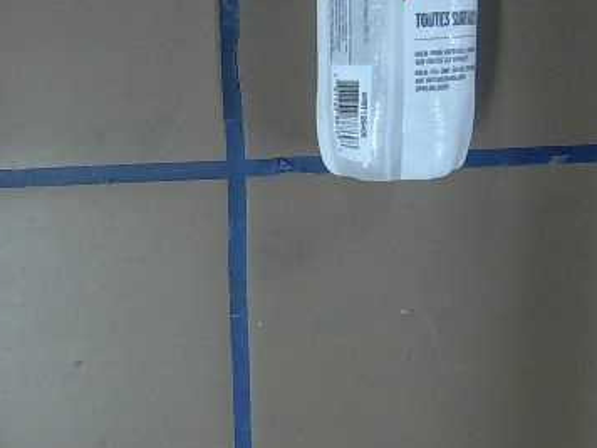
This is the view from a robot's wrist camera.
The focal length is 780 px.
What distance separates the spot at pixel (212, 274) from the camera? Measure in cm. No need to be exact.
About 44 centimetres
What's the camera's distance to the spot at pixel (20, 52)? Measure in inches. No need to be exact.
About 16 inches
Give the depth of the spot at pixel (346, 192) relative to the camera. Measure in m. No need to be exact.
About 0.43 metres
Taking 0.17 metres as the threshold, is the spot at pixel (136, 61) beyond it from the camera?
Yes
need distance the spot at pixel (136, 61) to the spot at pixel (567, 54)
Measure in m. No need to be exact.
About 0.23 metres
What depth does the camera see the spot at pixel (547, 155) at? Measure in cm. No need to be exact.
About 44 centimetres
